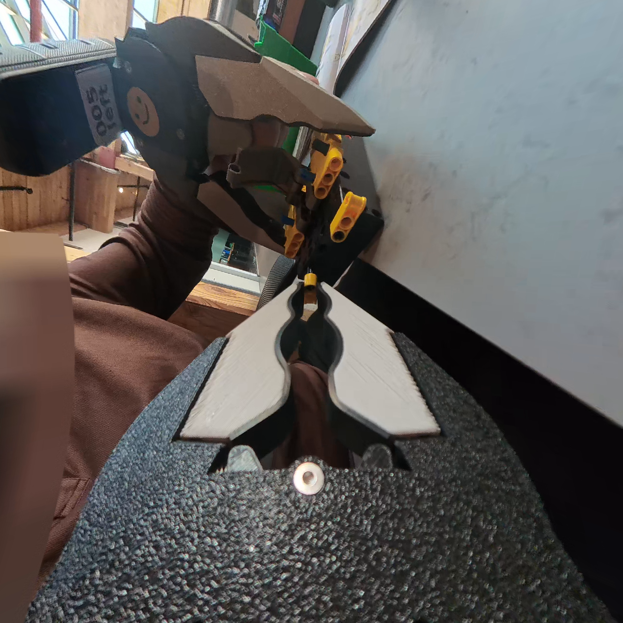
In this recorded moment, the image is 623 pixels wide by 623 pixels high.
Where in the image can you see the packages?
(278,15)

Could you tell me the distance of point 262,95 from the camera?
0.135 metres

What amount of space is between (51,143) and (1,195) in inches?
190.89

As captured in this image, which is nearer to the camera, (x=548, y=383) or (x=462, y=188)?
(x=548, y=383)

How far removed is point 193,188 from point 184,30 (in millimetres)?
83

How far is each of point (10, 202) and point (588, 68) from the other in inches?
203.39

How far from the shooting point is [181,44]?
0.454ft

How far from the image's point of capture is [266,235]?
18.8cm

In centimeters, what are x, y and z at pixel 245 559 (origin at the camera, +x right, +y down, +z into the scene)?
(-1.0, 3.9, 4.2)

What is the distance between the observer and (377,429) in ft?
0.212

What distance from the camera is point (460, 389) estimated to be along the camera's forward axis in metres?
0.074

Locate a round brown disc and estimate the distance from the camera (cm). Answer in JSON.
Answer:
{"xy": [143, 111], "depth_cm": 16.6}

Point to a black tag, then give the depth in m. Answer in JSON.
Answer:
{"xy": [97, 107], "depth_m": 0.153}

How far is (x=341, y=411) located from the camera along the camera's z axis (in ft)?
0.229

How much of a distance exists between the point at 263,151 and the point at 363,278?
93mm

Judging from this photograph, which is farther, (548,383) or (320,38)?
(320,38)

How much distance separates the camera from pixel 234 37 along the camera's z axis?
129 mm

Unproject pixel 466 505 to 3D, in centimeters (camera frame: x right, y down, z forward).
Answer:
(2.9, 3.6, 4.8)

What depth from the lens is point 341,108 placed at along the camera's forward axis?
13.0 cm
